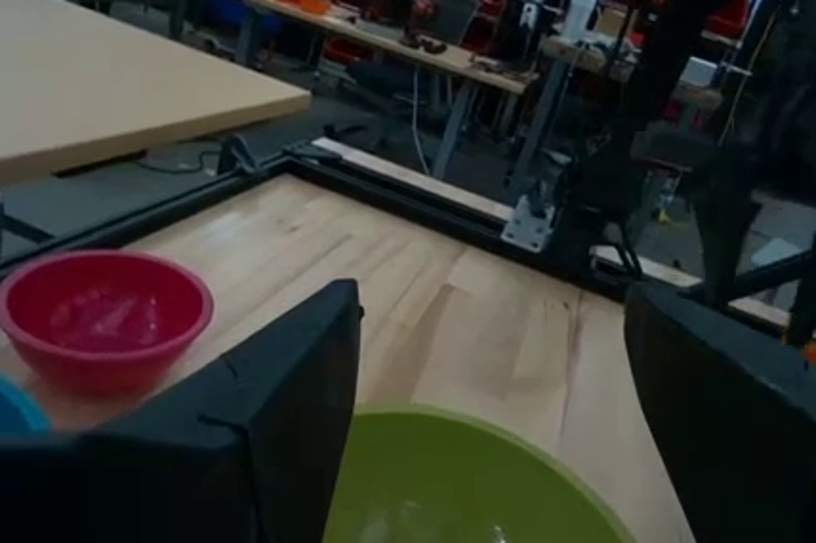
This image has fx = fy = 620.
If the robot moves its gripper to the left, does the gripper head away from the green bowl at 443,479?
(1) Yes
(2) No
2
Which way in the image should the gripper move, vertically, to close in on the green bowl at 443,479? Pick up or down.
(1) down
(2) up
1
